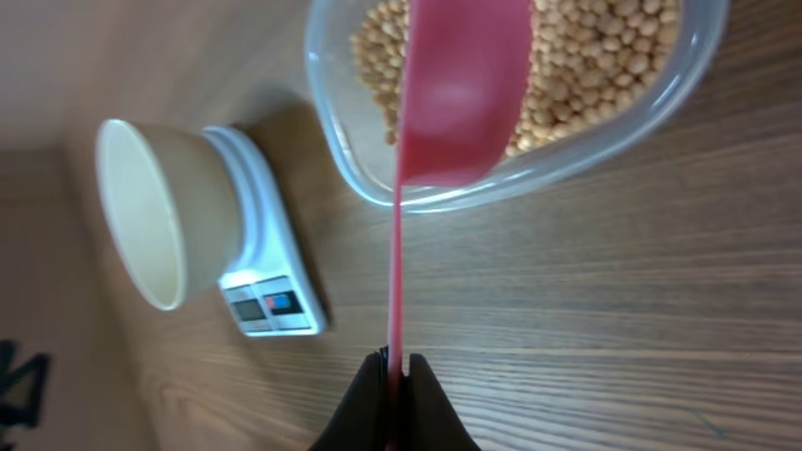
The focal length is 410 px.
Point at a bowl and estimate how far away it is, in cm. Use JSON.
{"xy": [168, 198], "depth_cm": 29.1}
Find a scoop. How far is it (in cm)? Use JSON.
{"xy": [466, 69], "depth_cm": 10.0}
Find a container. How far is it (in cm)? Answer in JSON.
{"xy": [348, 113], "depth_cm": 21.2}
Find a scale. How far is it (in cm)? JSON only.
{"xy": [266, 287], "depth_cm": 39.8}
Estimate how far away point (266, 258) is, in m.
0.380
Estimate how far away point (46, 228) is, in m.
0.916
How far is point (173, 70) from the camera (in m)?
0.467
